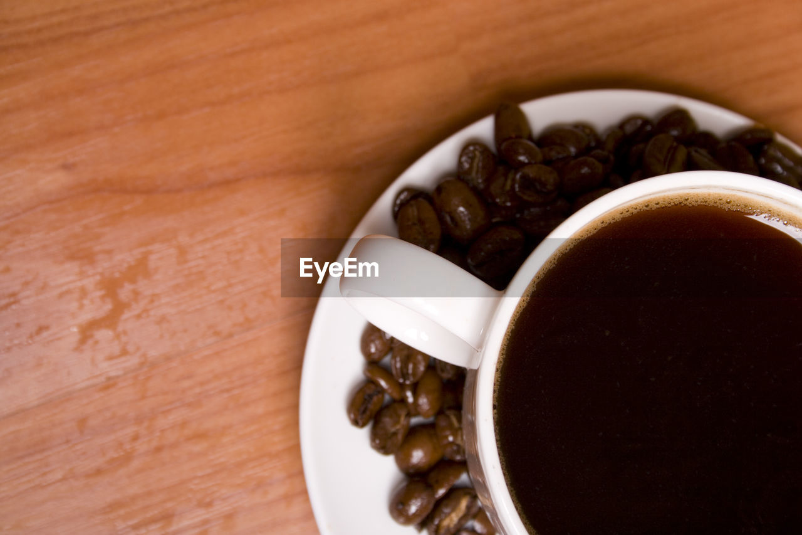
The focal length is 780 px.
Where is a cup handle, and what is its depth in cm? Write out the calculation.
Pixel: (421, 299)
Edge pixels: (349, 255), (484, 336)
Apparent size = √((484 − 349)² + (336 − 255)²) = 157 px
Actual size ≈ 2.5 cm
Distance from the camera = focal length × actual size / apparent size = 780 × 2.5 / 157 = 12.4 cm
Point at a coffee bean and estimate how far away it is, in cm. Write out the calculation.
Pixel: (460, 209)
Edge pixels: (443, 180), (476, 235)
Apparent size = √((476 − 443)² + (235 − 180)²) = 64 px
Actual size ≈ 1.3 cm
Distance from the camera = focal length × actual size / apparent size = 780 × 1.3 / 64 = 15.8 cm
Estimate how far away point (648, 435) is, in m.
0.133
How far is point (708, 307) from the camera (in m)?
0.134
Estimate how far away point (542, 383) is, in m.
0.131
